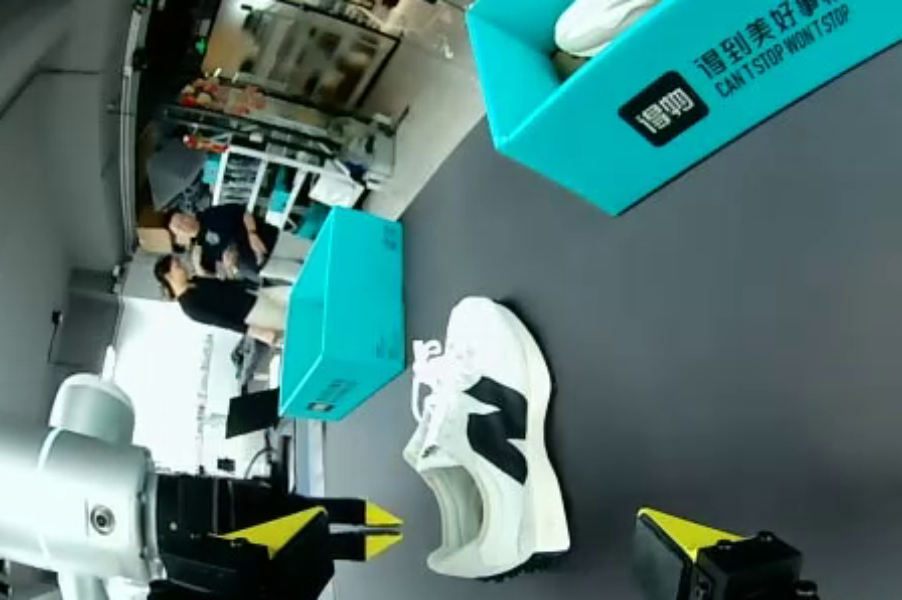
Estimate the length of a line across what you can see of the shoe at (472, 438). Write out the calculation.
Real size ≈ 12.5 cm
Opposite edges: (410, 446), (542, 431)
Apparent size = √((542 − 410)² + (446 − 431)²) = 133 px
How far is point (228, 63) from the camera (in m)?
3.483
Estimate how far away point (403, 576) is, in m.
0.610
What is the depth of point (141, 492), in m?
0.185
